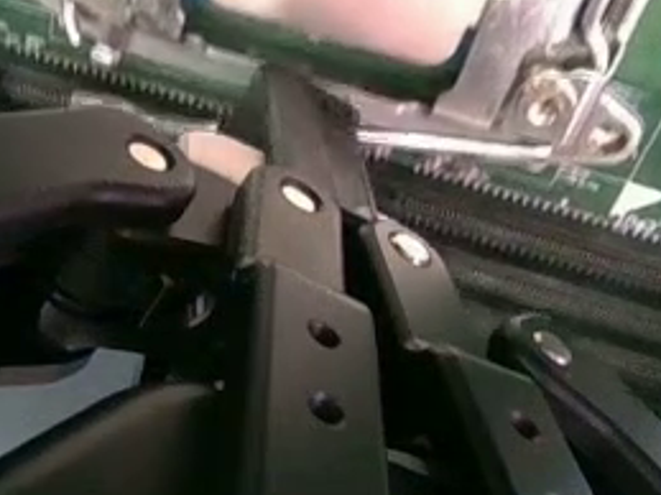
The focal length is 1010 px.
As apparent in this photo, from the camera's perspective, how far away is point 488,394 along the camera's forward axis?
0.100 m

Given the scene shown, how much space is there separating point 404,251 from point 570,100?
0.043m

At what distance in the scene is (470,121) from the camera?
0.522 feet

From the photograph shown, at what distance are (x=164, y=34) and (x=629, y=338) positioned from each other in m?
0.096

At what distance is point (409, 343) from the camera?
10.8 cm

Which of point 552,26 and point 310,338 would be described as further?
point 552,26

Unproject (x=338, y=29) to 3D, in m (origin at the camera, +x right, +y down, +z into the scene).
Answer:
(0.001, -0.032, 0.149)

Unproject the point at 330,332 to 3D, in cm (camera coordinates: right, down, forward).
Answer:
(0.0, 0.8, 9.5)

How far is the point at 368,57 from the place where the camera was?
155mm

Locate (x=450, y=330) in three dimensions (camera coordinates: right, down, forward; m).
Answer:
(0.013, 0.009, 0.115)

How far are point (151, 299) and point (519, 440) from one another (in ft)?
0.137

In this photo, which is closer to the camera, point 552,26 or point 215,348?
point 215,348

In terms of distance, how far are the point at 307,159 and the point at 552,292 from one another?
65 millimetres

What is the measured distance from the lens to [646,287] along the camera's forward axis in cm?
17.9

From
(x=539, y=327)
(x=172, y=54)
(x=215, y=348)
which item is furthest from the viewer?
(x=172, y=54)

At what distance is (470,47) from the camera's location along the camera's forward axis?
0.150 m

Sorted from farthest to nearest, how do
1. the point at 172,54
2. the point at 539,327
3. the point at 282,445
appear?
the point at 172,54 → the point at 539,327 → the point at 282,445

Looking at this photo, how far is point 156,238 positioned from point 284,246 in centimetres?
1.4

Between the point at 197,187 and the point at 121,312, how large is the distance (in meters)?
0.018

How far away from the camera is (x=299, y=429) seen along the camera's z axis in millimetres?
80

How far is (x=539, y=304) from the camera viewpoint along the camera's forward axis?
7.16 inches

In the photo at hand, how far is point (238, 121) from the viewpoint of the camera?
158 mm
